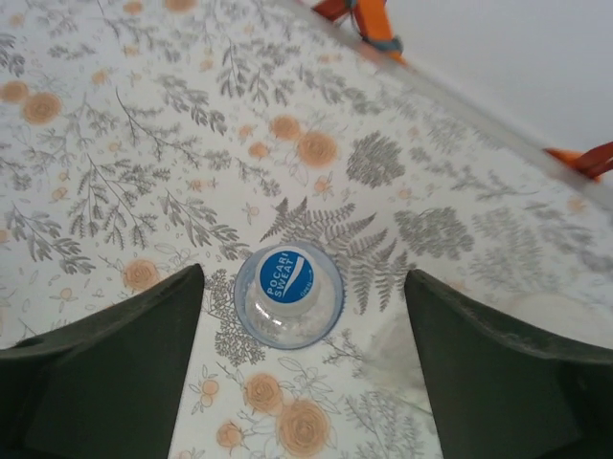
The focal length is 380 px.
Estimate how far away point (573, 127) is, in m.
0.368
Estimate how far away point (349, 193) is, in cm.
36.3
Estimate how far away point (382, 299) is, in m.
0.328
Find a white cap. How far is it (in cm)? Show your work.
Location: (288, 286)
Endpoints: (283, 315), (292, 247)
Size in the image = √((292 - 283)² + (315 - 247)²) = 69 px
Real size ≈ 3.3 cm
Depth = focal length · real size / size in the image = 380 · 3.3 / 69 = 18.2 cm
